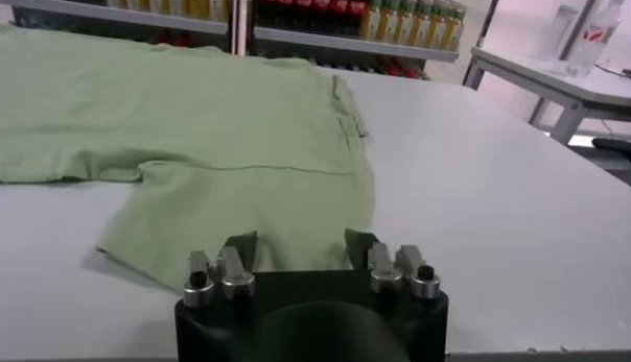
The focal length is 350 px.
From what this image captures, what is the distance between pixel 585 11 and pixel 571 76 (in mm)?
1528

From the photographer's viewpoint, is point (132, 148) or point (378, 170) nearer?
point (132, 148)

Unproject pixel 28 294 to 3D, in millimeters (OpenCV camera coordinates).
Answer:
(-136, 54, 161)

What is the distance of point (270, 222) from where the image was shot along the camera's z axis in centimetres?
23.9

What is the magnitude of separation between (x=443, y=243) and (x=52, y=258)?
0.24 meters

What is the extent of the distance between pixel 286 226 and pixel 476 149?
0.29 meters

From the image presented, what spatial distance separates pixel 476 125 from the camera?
0.50m

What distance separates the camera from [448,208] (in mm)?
296

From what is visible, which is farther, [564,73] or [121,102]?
[564,73]

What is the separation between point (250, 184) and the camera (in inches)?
10.73

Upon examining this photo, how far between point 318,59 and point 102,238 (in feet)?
5.13

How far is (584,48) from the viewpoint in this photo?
102.7 centimetres

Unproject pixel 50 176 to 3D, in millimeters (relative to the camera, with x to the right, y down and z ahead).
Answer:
(-181, -3, 234)

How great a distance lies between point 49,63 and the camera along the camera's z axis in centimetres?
40.6

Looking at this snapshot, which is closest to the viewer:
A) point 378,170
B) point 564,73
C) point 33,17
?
point 378,170

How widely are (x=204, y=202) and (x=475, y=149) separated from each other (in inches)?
13.01

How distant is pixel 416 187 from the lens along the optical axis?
1.035 ft

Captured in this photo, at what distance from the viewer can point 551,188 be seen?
1.204 ft

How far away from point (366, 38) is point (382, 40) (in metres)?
0.08

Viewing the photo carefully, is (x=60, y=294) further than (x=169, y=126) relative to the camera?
No

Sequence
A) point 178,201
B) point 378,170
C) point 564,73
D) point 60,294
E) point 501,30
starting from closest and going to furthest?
point 60,294 → point 178,201 → point 378,170 → point 564,73 → point 501,30

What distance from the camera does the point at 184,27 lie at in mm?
1312

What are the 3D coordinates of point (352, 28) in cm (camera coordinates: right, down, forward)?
(15.3, -62.9, 144.1)
